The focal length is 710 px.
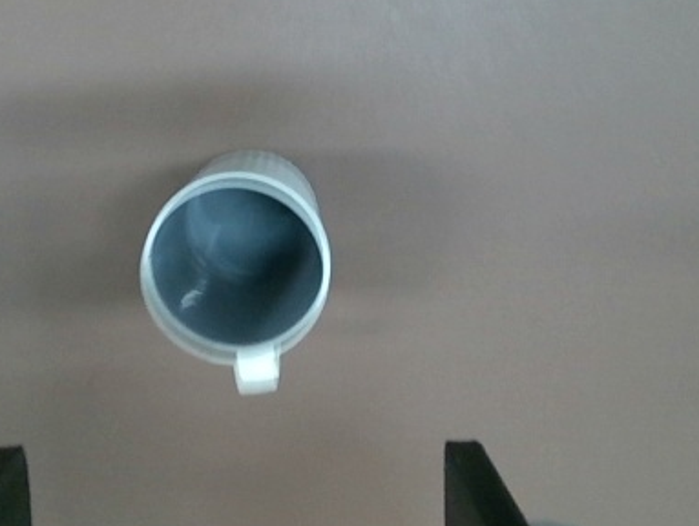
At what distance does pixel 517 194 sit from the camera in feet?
1.313

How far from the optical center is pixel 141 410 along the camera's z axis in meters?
0.426

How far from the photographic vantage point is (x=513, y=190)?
15.72 inches

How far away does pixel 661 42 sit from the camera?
380 millimetres

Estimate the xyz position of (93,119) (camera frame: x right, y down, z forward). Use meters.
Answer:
(-0.141, -0.079, 0.374)

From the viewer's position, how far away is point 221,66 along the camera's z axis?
0.370 meters

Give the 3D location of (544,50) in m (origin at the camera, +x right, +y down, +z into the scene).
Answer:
(0.104, -0.114, 0.378)

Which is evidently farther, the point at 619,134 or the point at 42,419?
the point at 42,419

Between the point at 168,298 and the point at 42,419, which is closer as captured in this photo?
the point at 168,298

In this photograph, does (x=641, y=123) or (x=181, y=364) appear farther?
(x=181, y=364)

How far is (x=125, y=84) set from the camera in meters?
0.369

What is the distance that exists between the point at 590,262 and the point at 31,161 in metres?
0.320

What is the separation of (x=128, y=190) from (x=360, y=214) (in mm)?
131

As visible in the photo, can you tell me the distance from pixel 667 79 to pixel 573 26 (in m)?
0.059

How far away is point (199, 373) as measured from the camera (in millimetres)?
421

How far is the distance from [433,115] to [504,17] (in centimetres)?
6.3

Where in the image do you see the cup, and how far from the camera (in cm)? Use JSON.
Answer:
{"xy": [236, 267], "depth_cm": 40.0}

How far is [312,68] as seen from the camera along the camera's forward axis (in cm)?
37.3
